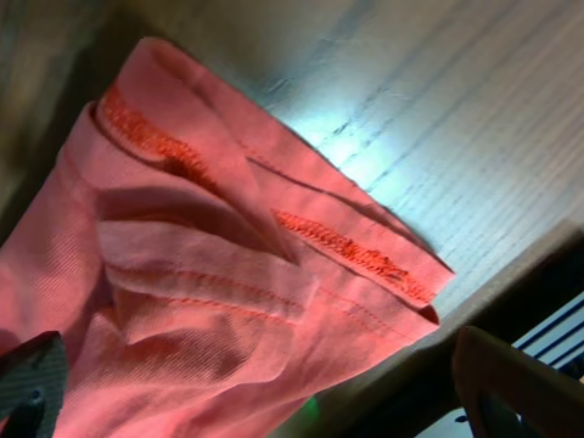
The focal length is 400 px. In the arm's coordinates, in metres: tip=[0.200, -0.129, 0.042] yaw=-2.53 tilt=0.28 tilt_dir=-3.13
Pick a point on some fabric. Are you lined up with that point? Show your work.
Fabric: pixel (229, 281)
Where the gripper would land: (234, 282)
Gap right in the picture ≈ -0.001 m
Gap up in the picture ≈ 0.000 m
Picture right, in the arm's axes = (cos(yaw), sin(yaw)) = (cos(-2.53), sin(-2.53)) = (-0.819, -0.574)
Picture up, in the arm's axes = (-sin(yaw), cos(yaw)) = (0.574, -0.819)
Move = gap right × picture right + gap up × picture up = -0.001 × (-0.819, -0.574) + 0.000 × (0.574, -0.819) = (0.001, 0.001) m
New position = tip + move = (0.200, -0.129) + (0.001, 0.001) = (0.201, -0.128) m
Length of the move = √(0.001² + 0.001²) = 0.001 m
Lined up (within 0.02 m)? 0.001 < 0.02, so yes
